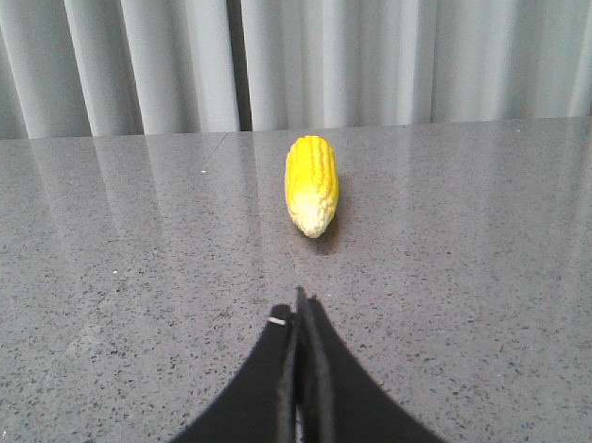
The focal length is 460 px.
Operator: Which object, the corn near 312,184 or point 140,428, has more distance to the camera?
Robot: The corn near 312,184 is more distant.
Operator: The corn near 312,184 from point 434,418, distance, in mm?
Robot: About 204 mm, straight-line.
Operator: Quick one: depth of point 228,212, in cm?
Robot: Close to 43.1 cm.
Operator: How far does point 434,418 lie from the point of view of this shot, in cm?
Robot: 20.7 cm from the camera.
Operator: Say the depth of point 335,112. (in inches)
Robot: Estimated at 28.0 in.
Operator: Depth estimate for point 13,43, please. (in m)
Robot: Its depth is about 0.682 m.
